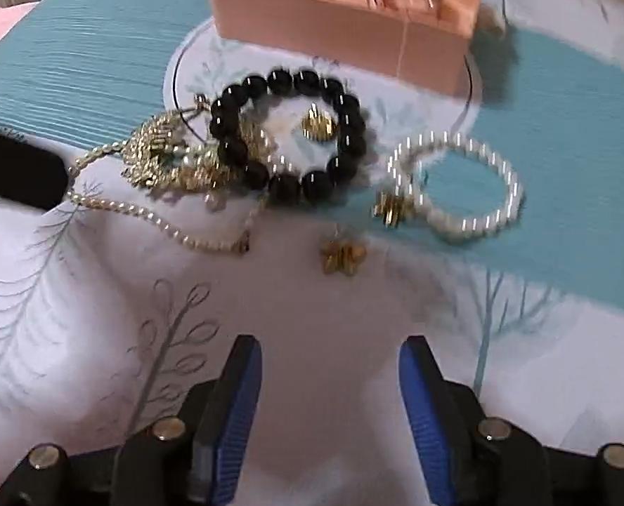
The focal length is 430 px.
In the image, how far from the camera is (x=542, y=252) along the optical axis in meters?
0.191

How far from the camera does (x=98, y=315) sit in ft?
0.595

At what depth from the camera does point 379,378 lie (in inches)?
6.60

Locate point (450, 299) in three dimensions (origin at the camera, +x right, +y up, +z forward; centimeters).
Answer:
(6.1, -2.1, 18.2)

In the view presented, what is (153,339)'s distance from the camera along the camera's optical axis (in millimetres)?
176

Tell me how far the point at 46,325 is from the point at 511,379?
0.215 meters

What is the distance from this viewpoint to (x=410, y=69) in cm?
23.4

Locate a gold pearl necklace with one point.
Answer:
(167, 166)

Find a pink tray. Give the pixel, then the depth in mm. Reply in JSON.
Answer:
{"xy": [329, 33], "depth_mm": 235}

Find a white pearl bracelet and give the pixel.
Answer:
(469,229)

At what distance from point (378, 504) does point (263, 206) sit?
14.3 cm

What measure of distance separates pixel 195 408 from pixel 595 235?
0.213 m

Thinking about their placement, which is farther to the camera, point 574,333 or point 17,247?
point 17,247

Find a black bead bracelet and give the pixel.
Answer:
(287,187)

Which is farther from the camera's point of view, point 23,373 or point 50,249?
point 50,249

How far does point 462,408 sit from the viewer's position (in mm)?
81

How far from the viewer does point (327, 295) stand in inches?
7.27

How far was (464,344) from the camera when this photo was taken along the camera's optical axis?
0.567 feet

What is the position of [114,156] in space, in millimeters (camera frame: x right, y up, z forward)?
(-114, 54, 224)

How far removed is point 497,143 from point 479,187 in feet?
0.119
